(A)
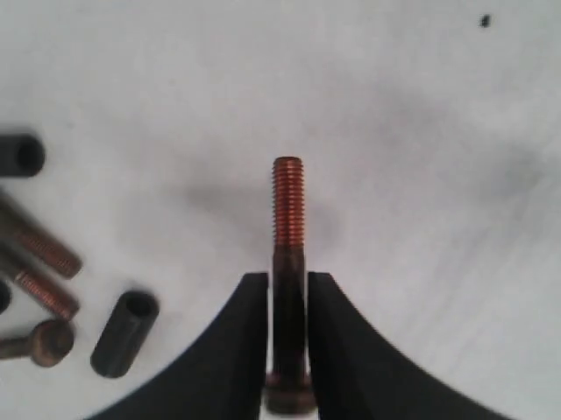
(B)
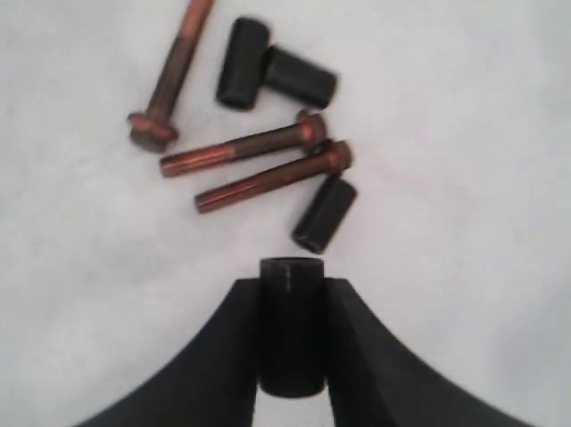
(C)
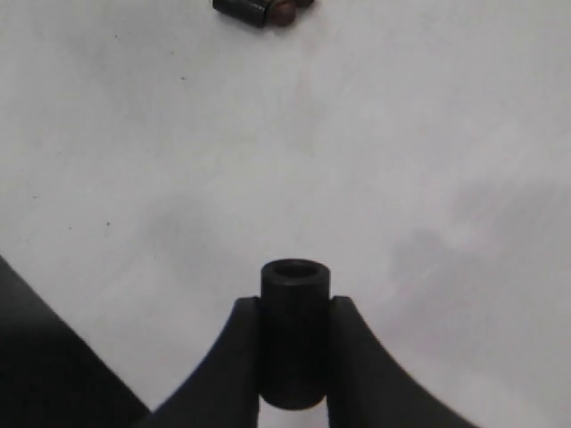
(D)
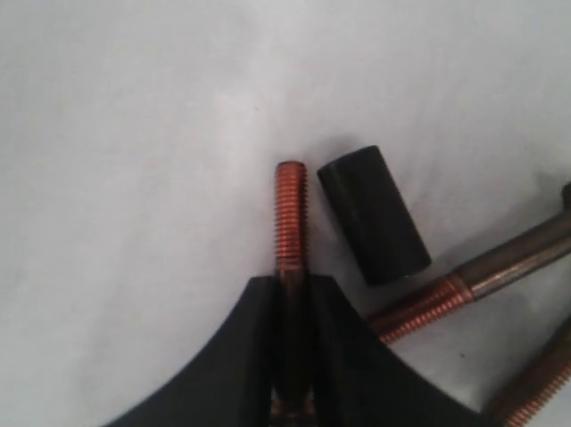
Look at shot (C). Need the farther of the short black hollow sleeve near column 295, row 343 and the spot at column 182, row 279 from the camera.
Ranking the short black hollow sleeve near column 295, row 343 and the spot at column 182, row 279 by depth, the farther comes out as the spot at column 182, row 279.

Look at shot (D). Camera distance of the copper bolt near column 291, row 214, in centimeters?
The copper bolt near column 291, row 214 has a depth from the camera of 11 centimetres.

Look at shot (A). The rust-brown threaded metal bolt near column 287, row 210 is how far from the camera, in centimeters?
Seen from the camera, the rust-brown threaded metal bolt near column 287, row 210 lies at a depth of 11 centimetres.

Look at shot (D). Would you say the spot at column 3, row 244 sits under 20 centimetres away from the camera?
Yes.

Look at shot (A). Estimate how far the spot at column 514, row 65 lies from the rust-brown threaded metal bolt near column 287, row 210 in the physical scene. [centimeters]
distance from the rust-brown threaded metal bolt near column 287, row 210 to the spot at column 514, row 65 is roughly 9 centimetres

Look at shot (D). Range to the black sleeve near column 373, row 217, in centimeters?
The camera sees the black sleeve near column 373, row 217 at a depth of 10 centimetres.

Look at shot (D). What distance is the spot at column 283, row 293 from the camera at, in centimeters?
Along the camera's viewing axis, the spot at column 283, row 293 is 11 centimetres out.

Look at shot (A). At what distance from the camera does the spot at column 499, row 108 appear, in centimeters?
The distance from the camera to the spot at column 499, row 108 is 14 centimetres.

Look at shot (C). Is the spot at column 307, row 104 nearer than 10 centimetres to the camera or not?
No.

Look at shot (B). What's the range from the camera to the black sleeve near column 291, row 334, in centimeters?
The depth of the black sleeve near column 291, row 334 is 10 centimetres.

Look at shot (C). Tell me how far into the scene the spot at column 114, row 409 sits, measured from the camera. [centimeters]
From where the picture was taken, the spot at column 114, row 409 is about 27 centimetres away.

